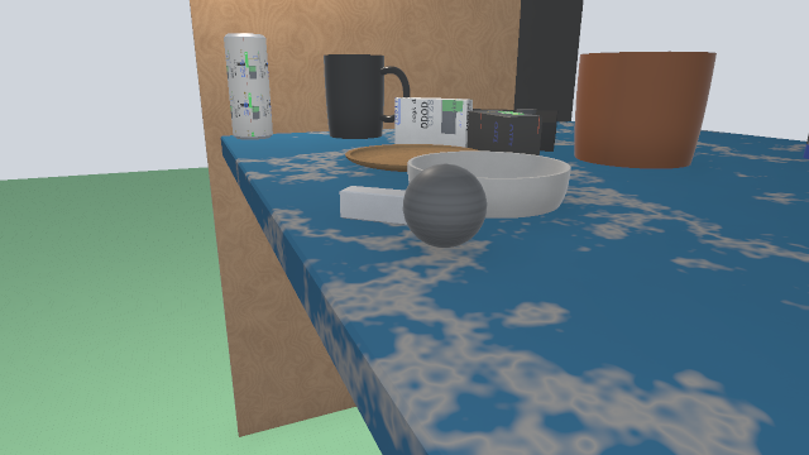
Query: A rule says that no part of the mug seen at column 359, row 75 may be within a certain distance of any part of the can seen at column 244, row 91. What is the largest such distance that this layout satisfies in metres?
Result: 0.075
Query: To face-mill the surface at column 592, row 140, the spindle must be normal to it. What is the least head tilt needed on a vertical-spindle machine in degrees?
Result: 85
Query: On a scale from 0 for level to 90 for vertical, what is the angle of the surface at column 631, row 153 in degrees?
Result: 84
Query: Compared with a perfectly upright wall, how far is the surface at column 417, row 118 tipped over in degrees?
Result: 0
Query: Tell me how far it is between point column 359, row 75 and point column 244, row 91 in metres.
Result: 0.151
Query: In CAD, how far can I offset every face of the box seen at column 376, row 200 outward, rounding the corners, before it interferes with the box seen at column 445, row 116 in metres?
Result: 0.275
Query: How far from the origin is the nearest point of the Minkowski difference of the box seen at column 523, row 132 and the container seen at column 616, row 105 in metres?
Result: 0.048
